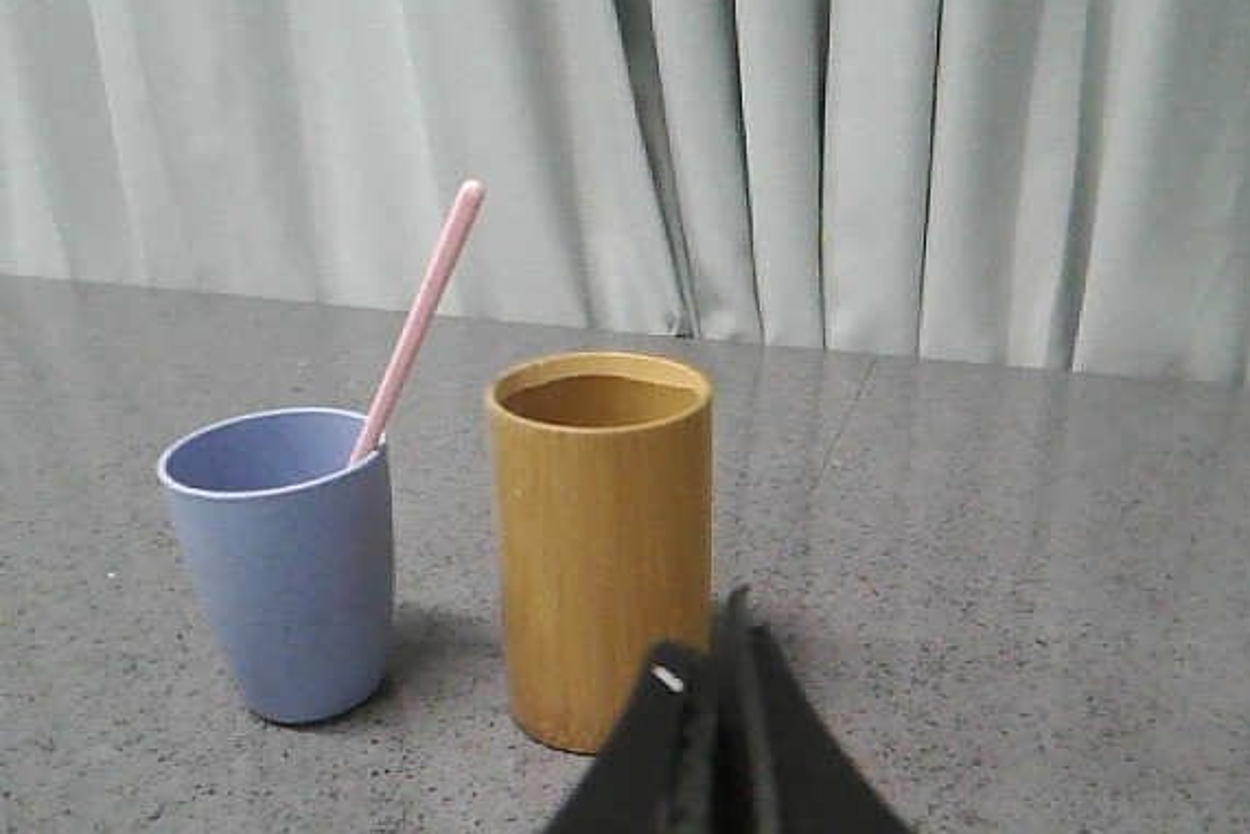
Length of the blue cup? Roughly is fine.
120 mm.
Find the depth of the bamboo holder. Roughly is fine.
Looks like 341 mm.
